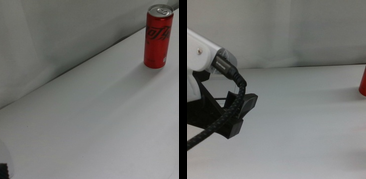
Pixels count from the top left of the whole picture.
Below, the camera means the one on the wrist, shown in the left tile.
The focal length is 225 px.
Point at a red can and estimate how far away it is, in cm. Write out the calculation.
Position in the image: (159, 36)
Endpoints: (145, 35), (169, 37)
Apparent size = √((169 − 145)² + (37 − 35)²) = 24 px
Actual size ≈ 5.1 cm
Distance = focal length × actual size / apparent size = 225 × 5.1 / 24 = 47.8 cm
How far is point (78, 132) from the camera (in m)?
0.445
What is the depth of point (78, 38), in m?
0.544
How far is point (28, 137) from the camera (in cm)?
44.9
